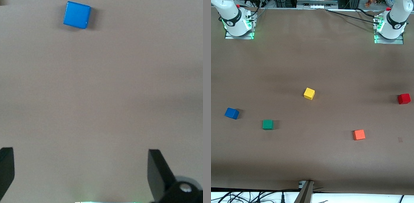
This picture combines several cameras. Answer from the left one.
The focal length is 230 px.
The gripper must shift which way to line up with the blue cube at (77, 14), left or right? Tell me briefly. Left.
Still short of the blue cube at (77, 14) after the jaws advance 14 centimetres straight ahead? Yes.
